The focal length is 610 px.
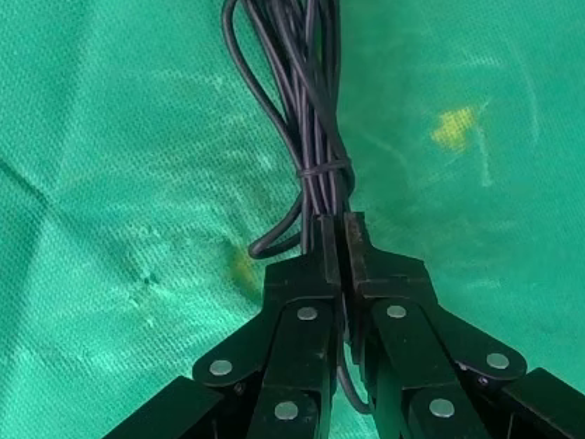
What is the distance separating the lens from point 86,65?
6.63 inches

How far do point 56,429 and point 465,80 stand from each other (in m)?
0.170

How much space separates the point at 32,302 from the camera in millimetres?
179

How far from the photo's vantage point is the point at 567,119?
0.685 ft

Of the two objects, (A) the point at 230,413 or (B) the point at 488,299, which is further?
(B) the point at 488,299

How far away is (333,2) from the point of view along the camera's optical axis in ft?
0.568

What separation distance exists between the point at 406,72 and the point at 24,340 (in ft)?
0.464

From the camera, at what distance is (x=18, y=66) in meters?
0.165

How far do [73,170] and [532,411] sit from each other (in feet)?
0.445

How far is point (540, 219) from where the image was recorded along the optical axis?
0.215 m

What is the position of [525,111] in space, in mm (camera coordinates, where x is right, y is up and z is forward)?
(78, 36, 204)

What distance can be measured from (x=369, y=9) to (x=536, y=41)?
0.194ft

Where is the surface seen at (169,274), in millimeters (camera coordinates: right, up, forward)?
(-38, -17, 187)

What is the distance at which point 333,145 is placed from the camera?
0.154 meters

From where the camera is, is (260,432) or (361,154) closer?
(260,432)

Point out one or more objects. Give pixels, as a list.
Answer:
- thin black cord (299, 69)

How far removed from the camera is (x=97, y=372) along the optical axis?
0.189 metres

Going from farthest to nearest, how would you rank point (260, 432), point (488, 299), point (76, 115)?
point (488, 299) → point (76, 115) → point (260, 432)
